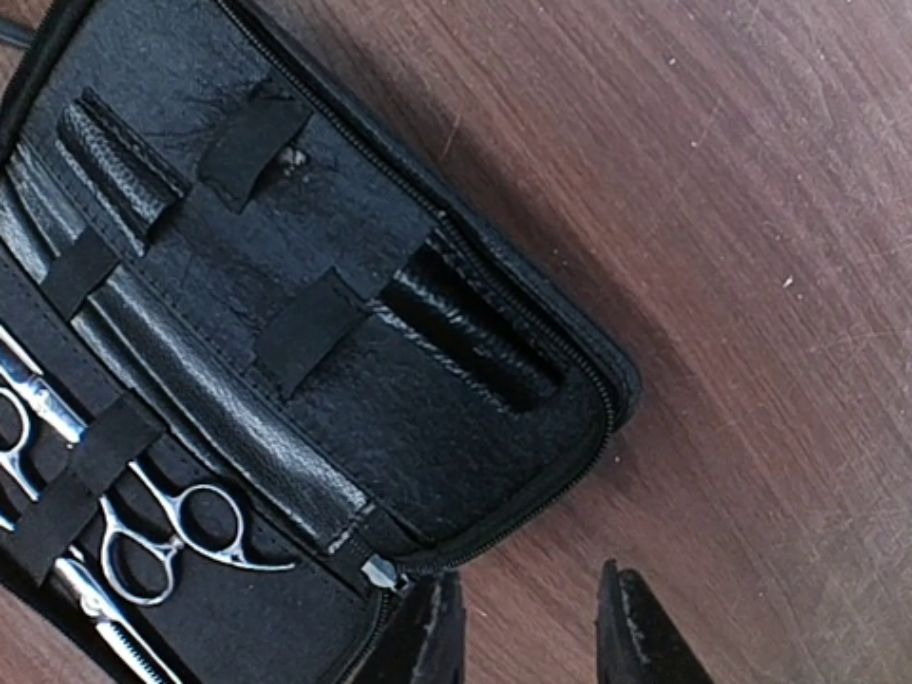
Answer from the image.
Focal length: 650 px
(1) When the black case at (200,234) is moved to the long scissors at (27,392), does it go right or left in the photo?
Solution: left
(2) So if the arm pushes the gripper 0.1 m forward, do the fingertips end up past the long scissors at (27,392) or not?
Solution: yes
